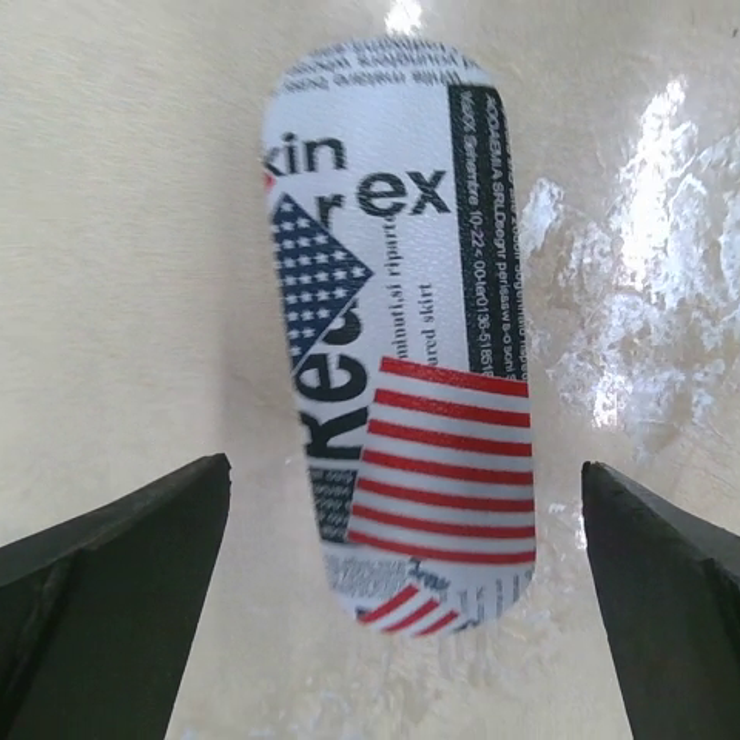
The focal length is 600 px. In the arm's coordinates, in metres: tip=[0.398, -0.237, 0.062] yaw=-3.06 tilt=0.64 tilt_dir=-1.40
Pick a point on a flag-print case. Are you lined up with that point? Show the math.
Flag-print case: at (387, 139)
Spot straight below the gripper: (404, 471)
Offset right in the picture ≈ -0.004 m
Offset up in the picture ≈ 0.079 m
Picture right, in the arm's axes = (cos(yaw), sin(yaw)) = (cos(-3.06), sin(-3.06)) = (-0.997, -0.082)
Picture up, in the arm's axes = (-sin(yaw), cos(yaw)) = (0.082, -0.997)
Move = offset right × picture right + offset up × picture up = -0.004 × (-0.997, -0.082) + 0.079 × (0.082, -0.997) = (0.010, -0.078) m
Target = tip + move = (0.398, -0.237) + (0.010, -0.078) = (0.408, -0.315) m
Length of the move = √(0.010² + (-0.078)²) = 0.079 m
Lined up (within 0.02 m)? 0.079 ≥ 0.02, so no
